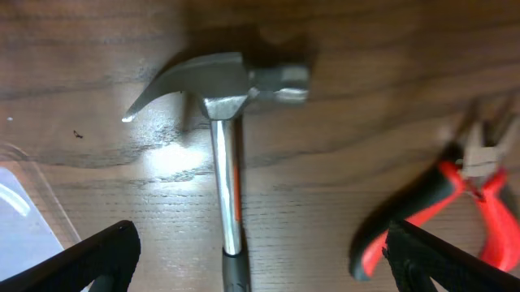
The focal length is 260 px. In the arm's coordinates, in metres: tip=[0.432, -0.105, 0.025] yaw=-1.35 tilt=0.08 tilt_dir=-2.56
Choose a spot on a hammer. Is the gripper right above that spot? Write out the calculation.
Hammer: pixel (228, 83)
Where the gripper would land: (255, 180)
Error right in the picture ≈ -0.010 m
Error up in the picture ≈ 0.052 m
Picture right, in the arm's axes = (cos(yaw), sin(yaw)) = (cos(-1.35), sin(-1.35)) = (0.219, -0.976)
Picture up, in the arm's axes = (-sin(yaw), cos(yaw)) = (0.976, 0.219)
Move = error right · picture right + error up · picture up = -0.010 · (0.219, -0.976) + 0.052 · (0.976, 0.219) = (0.049, 0.021) m
Target = tip + move = (0.432, -0.105) + (0.049, 0.021) = (0.481, -0.084) m
Distance to move = √(0.049² + 0.021²) = 0.053 m
Lined up (within 0.02 m)? 0.053 ≥ 0.02, so no
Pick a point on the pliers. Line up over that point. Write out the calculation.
Pliers: pixel (468, 171)
Where the gripper would land: (255, 180)
Error right in the picture ≈ 0.090 m
Error up in the picture ≈ 0.014 m
Picture right, in the arm's axes = (cos(yaw), sin(yaw)) = (cos(-1.35), sin(-1.35)) = (0.219, -0.976)
Picture up, in the arm's axes = (-sin(yaw), cos(yaw)) = (0.976, 0.219)
Move = error right · picture right + error up · picture up = 0.090 · (0.219, -0.976) + 0.014 · (0.976, 0.219) = (0.033, -0.085) m
Target = tip + move = (0.432, -0.105) + (0.033, -0.085) = (0.465, -0.190) m
Distance to move = √(0.033² + (-0.085)²) = 0.091 m
Lined up to begin with (within 0.02 m)? 0.091 ≥ 0.02, so no
